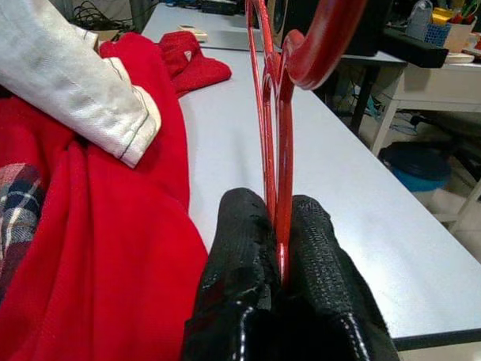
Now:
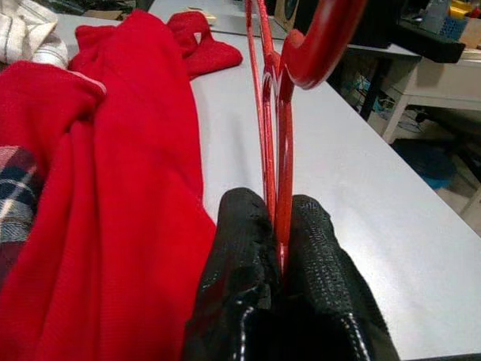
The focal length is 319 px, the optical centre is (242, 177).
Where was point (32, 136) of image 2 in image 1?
[35, 154]
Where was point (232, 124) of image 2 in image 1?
[220, 136]
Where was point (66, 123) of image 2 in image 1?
[64, 142]
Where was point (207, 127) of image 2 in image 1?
[196, 140]
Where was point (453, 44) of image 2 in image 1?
[436, 50]
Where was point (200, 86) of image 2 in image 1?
[189, 102]
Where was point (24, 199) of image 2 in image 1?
[30, 207]
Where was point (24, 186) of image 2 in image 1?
[30, 196]
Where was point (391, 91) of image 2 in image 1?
[381, 96]
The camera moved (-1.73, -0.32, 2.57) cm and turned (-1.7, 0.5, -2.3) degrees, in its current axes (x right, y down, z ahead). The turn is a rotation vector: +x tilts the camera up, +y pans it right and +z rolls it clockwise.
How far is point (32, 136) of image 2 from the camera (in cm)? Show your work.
Same point in image 1: (35, 154)
Lens distortion: small
Corrected for the turn = (35, 154) rotated by (1.7, -0.5, 2.3) degrees = (32, 136)
Disparity in x = 32 - 32 = 0 px, too small to triangulate
Estimated depth ~ 18.0 cm
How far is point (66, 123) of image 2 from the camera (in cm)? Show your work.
Same point in image 1: (64, 142)
Lens distortion: small
Corrected for the turn = (64, 142) rotated by (1.7, -0.5, 2.3) degrees = (61, 125)
Disparity in x = 61 - 66 = -5 px, too small to triangulate
Estimated depth ~ 20.3 cm
